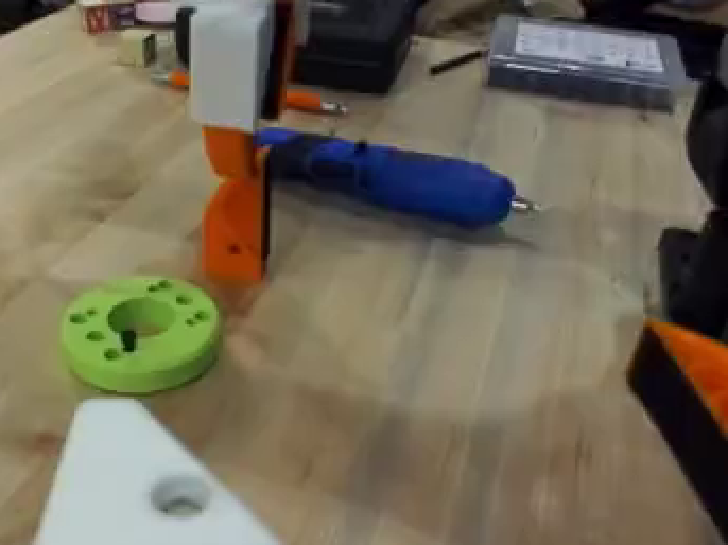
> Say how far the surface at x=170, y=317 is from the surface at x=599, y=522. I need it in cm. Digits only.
24.7
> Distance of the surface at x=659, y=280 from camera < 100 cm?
yes
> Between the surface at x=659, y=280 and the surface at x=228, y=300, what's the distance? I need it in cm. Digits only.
29.5
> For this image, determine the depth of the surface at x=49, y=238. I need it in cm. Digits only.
51.7
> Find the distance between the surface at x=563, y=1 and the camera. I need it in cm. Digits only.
182.9
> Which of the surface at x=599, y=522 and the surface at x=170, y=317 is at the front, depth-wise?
surface at x=599, y=522
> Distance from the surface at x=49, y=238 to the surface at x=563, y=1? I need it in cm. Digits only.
158.2
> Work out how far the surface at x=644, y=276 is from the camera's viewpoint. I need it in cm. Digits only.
55.7
